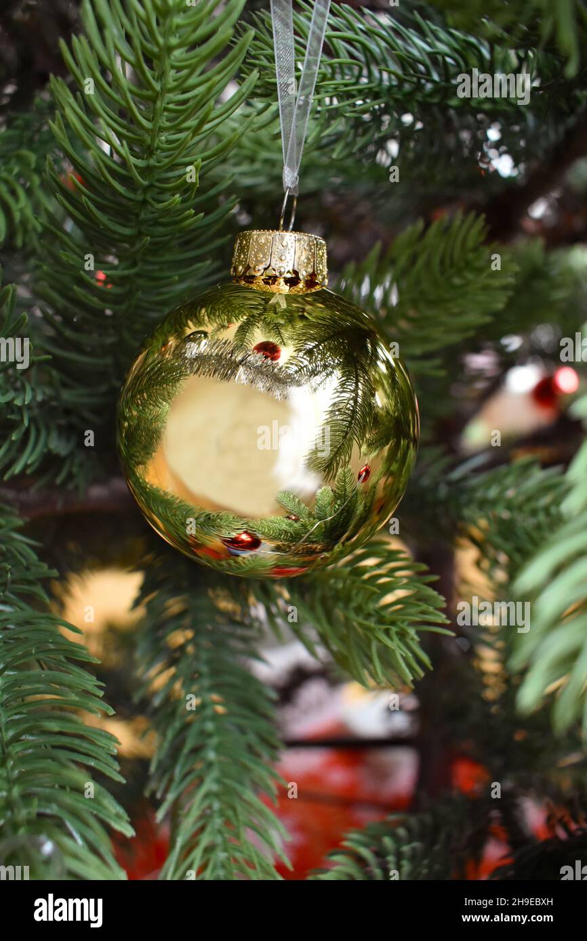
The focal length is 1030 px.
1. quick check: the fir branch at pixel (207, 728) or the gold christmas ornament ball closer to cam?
the gold christmas ornament ball
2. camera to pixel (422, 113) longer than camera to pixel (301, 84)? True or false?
True
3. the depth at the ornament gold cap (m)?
Its depth is about 0.212 meters.
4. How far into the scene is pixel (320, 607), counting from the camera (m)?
Maybe 0.238 meters.
